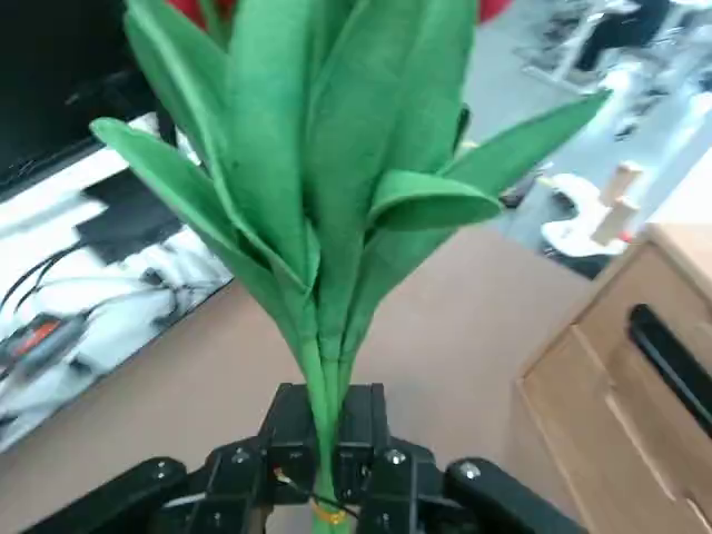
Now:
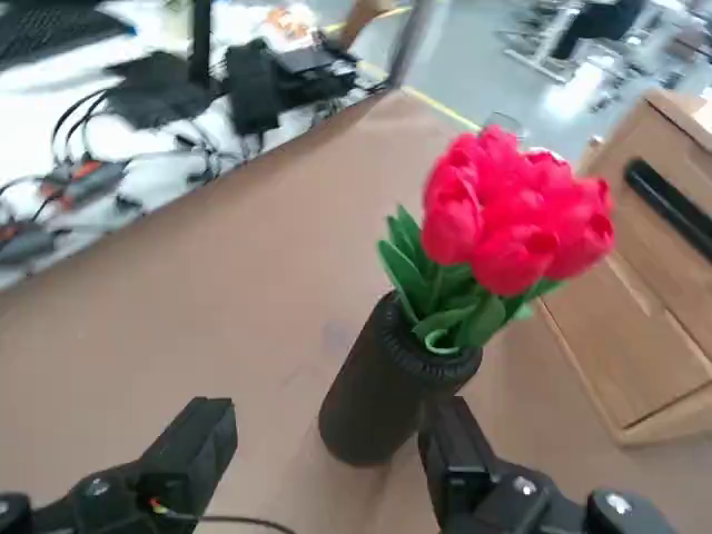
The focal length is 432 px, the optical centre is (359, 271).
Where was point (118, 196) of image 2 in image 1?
[74, 358]
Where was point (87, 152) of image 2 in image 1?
[41, 314]
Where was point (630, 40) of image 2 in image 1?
[658, 44]
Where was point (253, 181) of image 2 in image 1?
[222, 316]
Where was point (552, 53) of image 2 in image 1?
[575, 65]
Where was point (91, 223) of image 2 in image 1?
[40, 401]
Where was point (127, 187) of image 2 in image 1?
[85, 345]
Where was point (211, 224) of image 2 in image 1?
[172, 381]
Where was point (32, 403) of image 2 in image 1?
out of view
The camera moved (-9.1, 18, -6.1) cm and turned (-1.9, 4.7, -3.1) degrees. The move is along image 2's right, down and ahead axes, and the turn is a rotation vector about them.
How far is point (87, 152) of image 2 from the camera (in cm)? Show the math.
Same point in image 1: (41, 314)
Lens distortion: small
Without the rotation = (41, 314) rotated by (1.9, -4.7, 3.1) degrees = (-18, 283)
Parallax in y = 283 − 152 = 131 px
Pixels from centre = 283 − 271 = 12 px
Depth = (focal length × move down − pixels from centre × move ahead) / parallax = (432 × 18 − 12 × (-6.1)) / 131 = (7776 − (-73.2)) / 131 = 7849.2 / 131 = 59.9 cm
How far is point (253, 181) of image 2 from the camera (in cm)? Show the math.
Same point in image 1: (222, 316)
Lens distortion: small
Without the rotation = (222, 316) rotated by (1.9, -4.7, 3.1) degrees = (180, 294)
Parallax in y = 294 − 181 = 113 px
Pixels from centre = 294 − 271 = 23 px
Depth = (focal length × move down − pixels from centre × move ahead) / parallax = (432 × 18 − 23 × (-6.1)) / 113 = (7776 − (-140.3)) / 113 = 7916.3 / 113 = 70.1 cm
